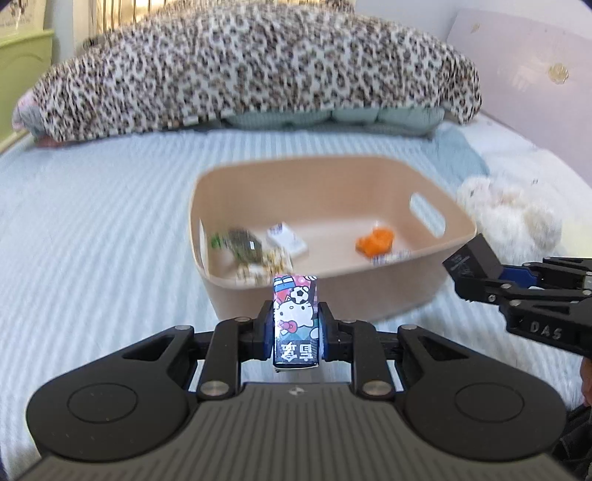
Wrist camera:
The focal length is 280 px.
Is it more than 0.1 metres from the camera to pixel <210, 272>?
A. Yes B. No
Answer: A. Yes
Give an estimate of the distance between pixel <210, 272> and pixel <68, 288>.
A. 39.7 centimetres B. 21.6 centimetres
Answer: B. 21.6 centimetres
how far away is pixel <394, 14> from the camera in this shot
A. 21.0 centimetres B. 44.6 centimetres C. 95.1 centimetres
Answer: C. 95.1 centimetres
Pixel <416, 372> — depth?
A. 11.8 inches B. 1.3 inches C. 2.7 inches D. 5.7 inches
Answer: C. 2.7 inches
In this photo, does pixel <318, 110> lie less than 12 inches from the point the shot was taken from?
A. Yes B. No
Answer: B. No
